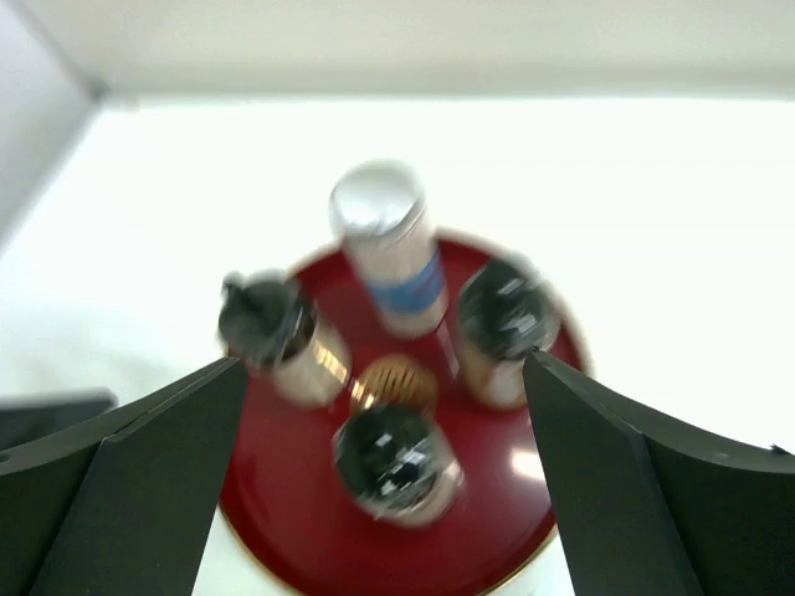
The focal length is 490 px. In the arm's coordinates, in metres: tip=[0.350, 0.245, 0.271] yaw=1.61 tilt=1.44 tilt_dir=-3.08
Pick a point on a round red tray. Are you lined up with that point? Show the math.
Round red tray: pixel (286, 502)
Going straight down, the gripper lands at: (467, 504)
Offset right in the picture: about -0.136 m
Offset up in the picture: about 0.007 m
Picture right, in the arm's axes = (cos(yaw), sin(yaw)) = (cos(1.61), sin(1.61)) = (-0.039, 0.999)
Picture up, in the arm's axes = (-sin(yaw), cos(yaw)) = (-0.999, -0.039)
Move = offset right * picture right + offset up * picture up = -0.136 * (-0.039, 0.999) + 0.007 * (-0.999, -0.039) = (-0.002, -0.136) m
New position = tip + move = (0.350, 0.245) + (-0.002, -0.136) = (0.348, 0.109) m
Length of the move = sqrt((-0.002)^2 + (-0.136)^2) = 0.136 m
Lined up (within 0.02 m)? 0.136 >= 0.02, so no
